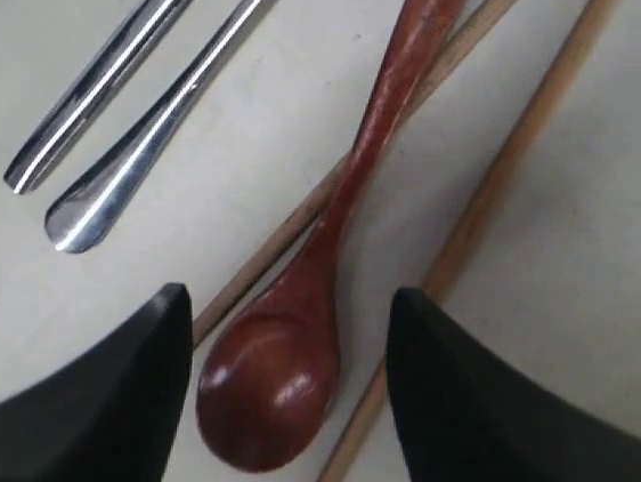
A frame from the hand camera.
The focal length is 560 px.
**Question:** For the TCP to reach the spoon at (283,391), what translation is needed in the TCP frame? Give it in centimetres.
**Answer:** 0.1 centimetres right, 3.8 centimetres down and 3.0 centimetres forward.

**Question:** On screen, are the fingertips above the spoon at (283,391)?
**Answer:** Yes.

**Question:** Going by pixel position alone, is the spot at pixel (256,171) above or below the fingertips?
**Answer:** Above.

